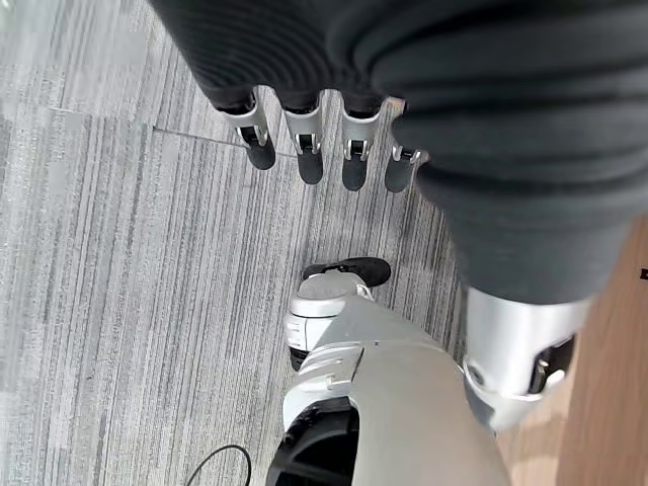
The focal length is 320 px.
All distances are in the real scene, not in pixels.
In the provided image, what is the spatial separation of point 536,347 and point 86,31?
2.808 ft

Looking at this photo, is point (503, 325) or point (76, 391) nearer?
point (503, 325)

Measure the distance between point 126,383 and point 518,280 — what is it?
727 millimetres

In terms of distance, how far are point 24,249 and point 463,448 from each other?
76.8 cm

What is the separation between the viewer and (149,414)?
2.002 feet

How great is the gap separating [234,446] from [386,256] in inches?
19.50

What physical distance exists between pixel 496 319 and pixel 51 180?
0.769 metres

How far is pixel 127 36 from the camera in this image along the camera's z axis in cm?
59.6

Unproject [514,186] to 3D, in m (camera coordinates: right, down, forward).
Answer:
(0.034, -0.014, 0.059)

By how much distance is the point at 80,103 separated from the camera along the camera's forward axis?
23.15 inches

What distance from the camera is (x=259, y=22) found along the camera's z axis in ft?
0.222

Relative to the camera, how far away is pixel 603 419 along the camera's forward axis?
0.687m

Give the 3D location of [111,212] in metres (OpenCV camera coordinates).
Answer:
(-0.415, -0.092, 0.596)

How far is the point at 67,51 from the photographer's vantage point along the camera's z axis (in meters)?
0.586

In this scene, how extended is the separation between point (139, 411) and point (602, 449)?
97.9 cm

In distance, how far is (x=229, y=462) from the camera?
2.081ft

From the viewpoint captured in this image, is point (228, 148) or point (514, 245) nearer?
point (514, 245)

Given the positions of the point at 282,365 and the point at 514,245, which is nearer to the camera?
the point at 514,245

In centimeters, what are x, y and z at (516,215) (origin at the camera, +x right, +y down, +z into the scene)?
(3.5, -0.9, 6.1)

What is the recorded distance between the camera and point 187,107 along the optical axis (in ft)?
2.005

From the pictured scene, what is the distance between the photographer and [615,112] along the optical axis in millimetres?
48
